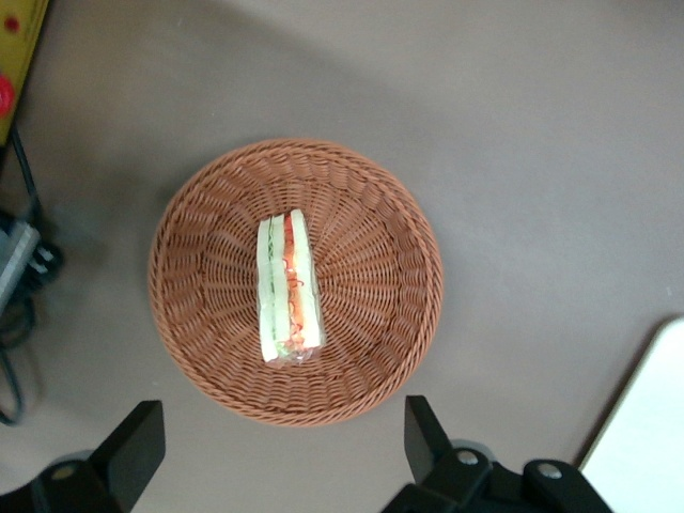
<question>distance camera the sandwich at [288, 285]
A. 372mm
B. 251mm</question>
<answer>A</answer>
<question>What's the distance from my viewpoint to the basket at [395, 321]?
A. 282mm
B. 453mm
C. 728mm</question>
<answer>B</answer>
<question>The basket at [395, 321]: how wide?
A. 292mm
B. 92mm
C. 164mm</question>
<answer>A</answer>
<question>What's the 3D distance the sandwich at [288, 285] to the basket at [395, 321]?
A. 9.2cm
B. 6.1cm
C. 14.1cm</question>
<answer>C</answer>
